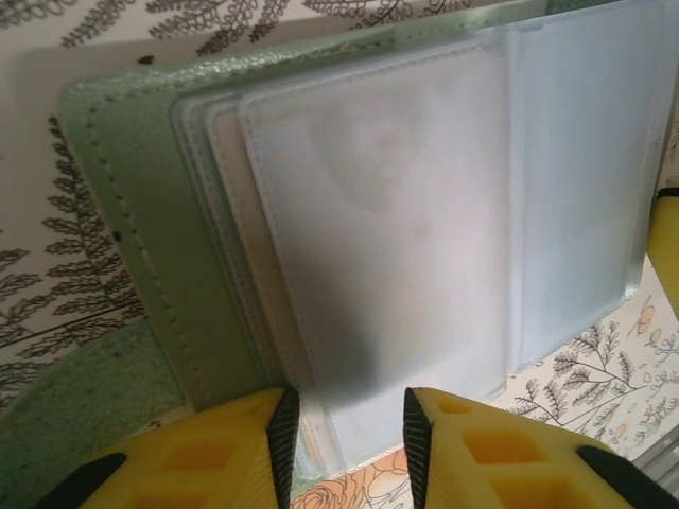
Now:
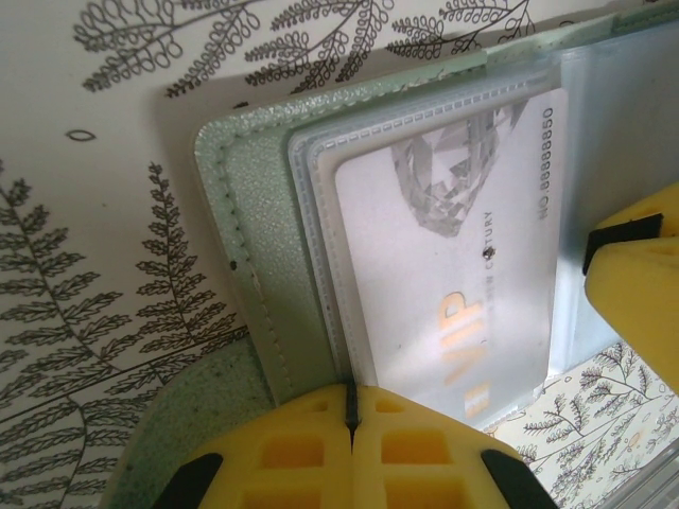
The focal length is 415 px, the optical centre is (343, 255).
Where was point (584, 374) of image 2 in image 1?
[557, 359]
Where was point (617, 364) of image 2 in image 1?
[594, 349]
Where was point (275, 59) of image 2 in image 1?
[180, 12]
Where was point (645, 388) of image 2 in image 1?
[628, 377]
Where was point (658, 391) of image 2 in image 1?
[642, 381]
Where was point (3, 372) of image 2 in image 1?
out of view
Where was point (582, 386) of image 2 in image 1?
[557, 372]
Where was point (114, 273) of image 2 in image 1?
[18, 229]
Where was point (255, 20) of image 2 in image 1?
out of view
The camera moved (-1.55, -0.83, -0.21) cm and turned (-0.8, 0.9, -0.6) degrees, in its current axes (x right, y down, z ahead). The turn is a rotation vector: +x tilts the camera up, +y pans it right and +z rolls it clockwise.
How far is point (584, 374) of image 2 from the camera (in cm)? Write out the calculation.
Same point in image 1: (557, 359)
Lens distortion: small
Without the rotation = (557, 359) rotated by (0.8, -0.9, 0.6) degrees = (547, 354)
Parallax in x = 547 - 584 = -37 px
Pixels from centre = 547 - 343 = 204 px
Depth = (focal length × move right - pixels from centre × move ahead) / parallax = (415 × (-1.55) - 204 × (-0.21)) / (-37) = (-643.25 - (-42.84)) / (-37) = -600.41 / (-37) = 16.2 cm
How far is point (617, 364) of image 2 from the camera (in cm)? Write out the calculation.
Same point in image 1: (594, 349)
Lens distortion: small
Without the rotation = (594, 349) rotated by (0.8, -0.9, 0.6) degrees = (583, 345)
Parallax in x = 583 - 617 = -34 px
Pixels from centre = 583 - 343 = 240 px
Depth = (focal length × move right - pixels from centre × move ahead) / parallax = (415 × (-1.55) - 240 × (-0.21)) / (-34) = (-643.25 - (-50.4)) / (-34) = -592.85 / (-34) = 17.4 cm
